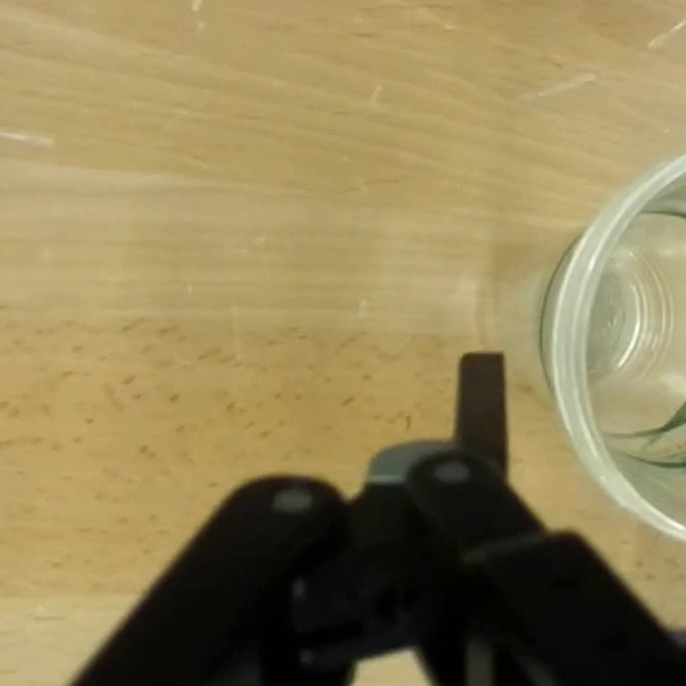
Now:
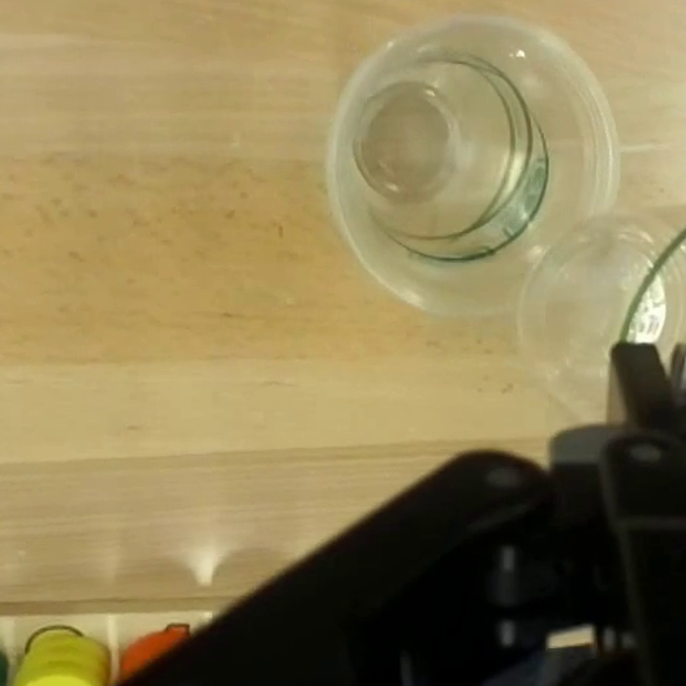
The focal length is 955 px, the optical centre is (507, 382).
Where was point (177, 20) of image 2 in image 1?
[304, 160]
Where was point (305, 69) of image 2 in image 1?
[452, 225]
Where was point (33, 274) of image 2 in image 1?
[87, 474]
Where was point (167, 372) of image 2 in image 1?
hidden
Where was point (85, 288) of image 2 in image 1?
[153, 494]
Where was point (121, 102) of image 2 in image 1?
[225, 257]
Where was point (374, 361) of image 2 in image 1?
hidden
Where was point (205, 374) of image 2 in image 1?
hidden
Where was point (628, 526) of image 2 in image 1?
on the gripper
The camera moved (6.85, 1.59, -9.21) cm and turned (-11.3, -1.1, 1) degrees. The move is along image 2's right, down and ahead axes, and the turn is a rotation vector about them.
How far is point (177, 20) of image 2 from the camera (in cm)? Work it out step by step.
Match in image 1: (304, 160)
Lens distortion: small
Without the rotation = (304, 160) rotated by (11.3, 1.1, -1) degrees = (304, -46)
Disparity in x = 304 - 177 = 127 px
Pixels from centre = 304 - 507 = -203 px
Depth = (focal length * move right - pixels from centre * move ahead) / disparity = (955 * 6.85 - (-203) * (-9.21)) / 127 = (6541.75 - 1869.63) / 127 = 4672.12 / 127 = 36.8 cm
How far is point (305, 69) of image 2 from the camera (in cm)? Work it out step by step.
Match in image 1: (452, 225)
Lens distortion: small
Without the rotation = (452, 225) rotated by (11.3, 1.1, -1) degrees = (463, 24)
Disparity in x = 463 - 305 = 158 px
Pixels from centre = 463 - 507 = -44 px
Depth = (focal length * move right - pixels from centre * move ahead) / disparity = (955 * 6.85 - (-44) * (-9.21)) / 158 = (6541.75 - 405.24) / 158 = 6136.51 / 158 = 38.8 cm
